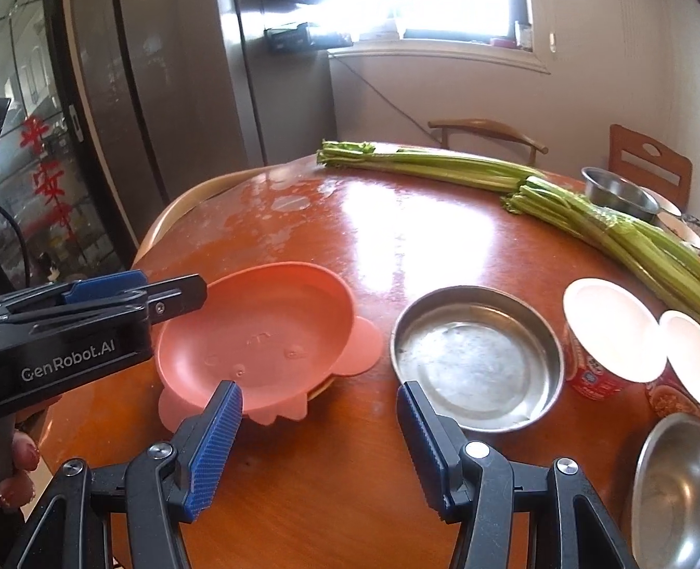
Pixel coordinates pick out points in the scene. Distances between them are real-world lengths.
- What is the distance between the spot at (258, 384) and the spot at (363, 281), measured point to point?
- ~0.15 meters
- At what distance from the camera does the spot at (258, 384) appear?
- ~0.21 meters
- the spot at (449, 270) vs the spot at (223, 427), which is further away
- the spot at (449, 270)
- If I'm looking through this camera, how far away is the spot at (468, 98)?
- ~1.08 meters
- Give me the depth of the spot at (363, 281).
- ~0.32 meters
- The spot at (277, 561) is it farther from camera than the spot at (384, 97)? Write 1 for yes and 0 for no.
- 0
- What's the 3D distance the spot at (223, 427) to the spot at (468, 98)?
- ~1.38 meters
